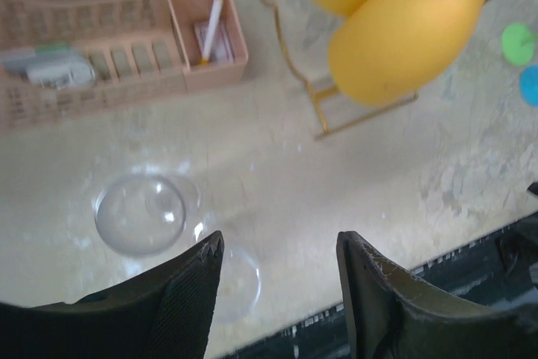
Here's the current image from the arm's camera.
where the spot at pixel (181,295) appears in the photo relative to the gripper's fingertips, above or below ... below
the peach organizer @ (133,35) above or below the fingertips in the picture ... above
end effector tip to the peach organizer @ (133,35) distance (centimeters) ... 36.6
